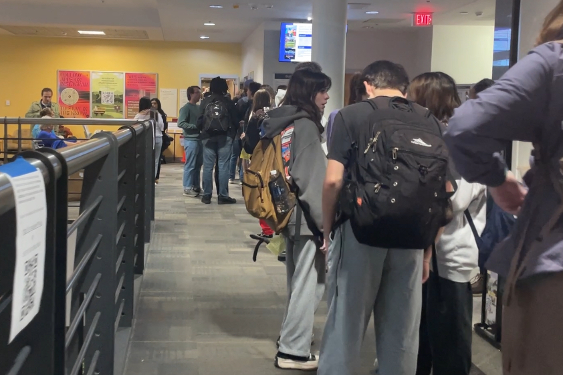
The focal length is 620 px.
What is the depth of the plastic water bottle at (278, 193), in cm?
294.9
